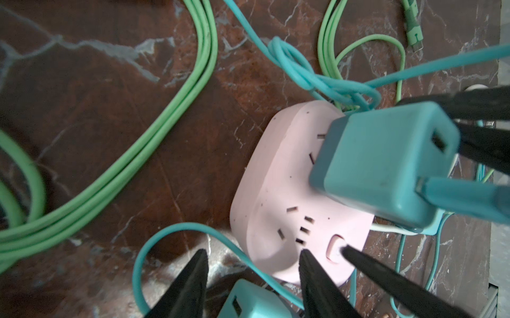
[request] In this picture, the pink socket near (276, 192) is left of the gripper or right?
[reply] Right.
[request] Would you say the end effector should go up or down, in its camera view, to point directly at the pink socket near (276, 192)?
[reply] Up.
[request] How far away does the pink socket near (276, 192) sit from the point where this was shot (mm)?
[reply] 91 mm.
